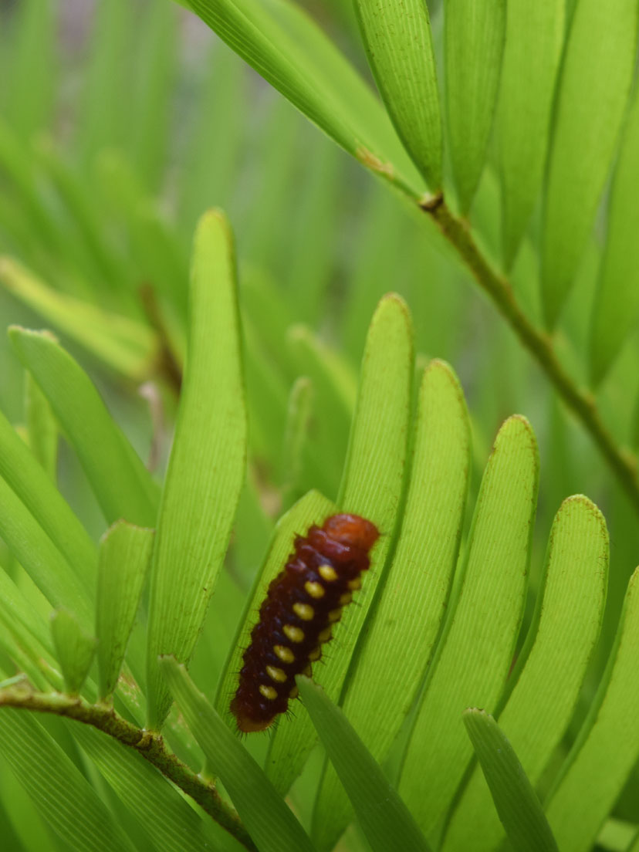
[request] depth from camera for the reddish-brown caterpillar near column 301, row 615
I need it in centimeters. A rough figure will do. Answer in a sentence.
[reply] The distance from the camera to the reddish-brown caterpillar near column 301, row 615 is 14 cm.
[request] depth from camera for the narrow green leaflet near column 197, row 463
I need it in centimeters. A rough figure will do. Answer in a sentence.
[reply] The distance from the camera to the narrow green leaflet near column 197, row 463 is 13 cm.
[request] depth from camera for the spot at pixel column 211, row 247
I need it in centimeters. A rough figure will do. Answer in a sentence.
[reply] The distance from the camera to the spot at pixel column 211, row 247 is 14 cm.
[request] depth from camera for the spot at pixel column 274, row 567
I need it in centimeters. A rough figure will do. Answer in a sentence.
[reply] The distance from the camera to the spot at pixel column 274, row 567 is 14 cm.
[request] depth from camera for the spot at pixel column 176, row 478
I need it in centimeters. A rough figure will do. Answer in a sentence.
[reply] The distance from the camera to the spot at pixel column 176, row 478 is 13 cm.
